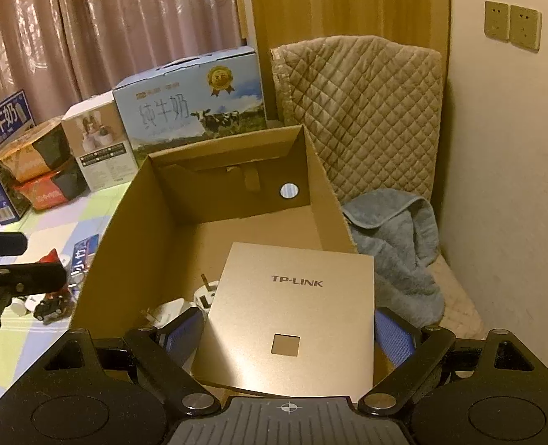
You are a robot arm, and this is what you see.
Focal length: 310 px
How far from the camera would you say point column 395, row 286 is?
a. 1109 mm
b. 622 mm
b

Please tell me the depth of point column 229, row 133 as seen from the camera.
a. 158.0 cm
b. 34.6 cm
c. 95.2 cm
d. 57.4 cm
d

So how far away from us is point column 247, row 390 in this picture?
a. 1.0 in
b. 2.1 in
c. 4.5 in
c

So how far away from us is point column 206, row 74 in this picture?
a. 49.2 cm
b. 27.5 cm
a

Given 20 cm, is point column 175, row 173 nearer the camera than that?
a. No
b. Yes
a

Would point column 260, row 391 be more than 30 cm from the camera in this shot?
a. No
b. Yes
a

